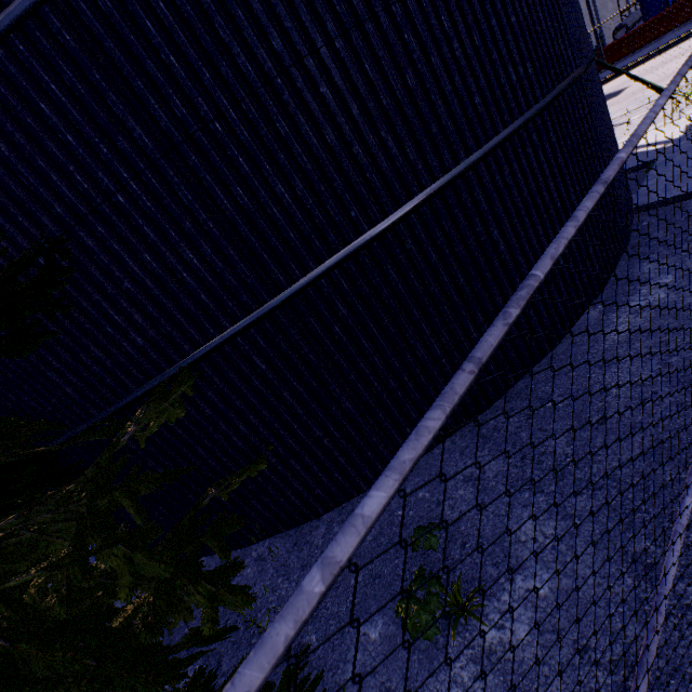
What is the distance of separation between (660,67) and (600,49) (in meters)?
10.2

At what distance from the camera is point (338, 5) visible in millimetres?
3326

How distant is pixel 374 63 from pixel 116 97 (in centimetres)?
248

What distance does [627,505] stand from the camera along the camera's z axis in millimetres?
3084

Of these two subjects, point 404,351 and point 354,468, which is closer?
point 404,351

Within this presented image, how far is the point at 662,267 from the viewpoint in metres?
5.25

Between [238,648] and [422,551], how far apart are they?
2.53 metres

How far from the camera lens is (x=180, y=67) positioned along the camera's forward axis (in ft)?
10.2

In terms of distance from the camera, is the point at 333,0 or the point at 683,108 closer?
the point at 333,0

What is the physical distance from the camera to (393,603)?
11.6ft

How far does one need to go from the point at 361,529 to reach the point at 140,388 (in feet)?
14.5

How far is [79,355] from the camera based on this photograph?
4035mm

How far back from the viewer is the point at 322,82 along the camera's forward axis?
340 centimetres

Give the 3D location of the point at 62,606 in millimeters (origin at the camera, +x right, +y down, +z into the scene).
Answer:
(-2110, 1933, 2572)

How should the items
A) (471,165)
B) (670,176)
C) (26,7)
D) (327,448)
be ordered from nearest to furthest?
1. (26,7)
2. (471,165)
3. (327,448)
4. (670,176)

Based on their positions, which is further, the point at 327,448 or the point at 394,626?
the point at 327,448

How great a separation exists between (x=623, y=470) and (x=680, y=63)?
20769 millimetres

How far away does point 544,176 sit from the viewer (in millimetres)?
4711

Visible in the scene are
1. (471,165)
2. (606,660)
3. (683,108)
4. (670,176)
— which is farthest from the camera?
(683,108)

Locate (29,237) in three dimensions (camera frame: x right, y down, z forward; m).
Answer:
(-3.15, -1.08, 3.45)

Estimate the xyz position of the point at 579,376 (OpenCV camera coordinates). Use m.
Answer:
(3.03, 0.40, 4.50)

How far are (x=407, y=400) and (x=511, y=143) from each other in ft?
11.6

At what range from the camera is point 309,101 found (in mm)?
3400
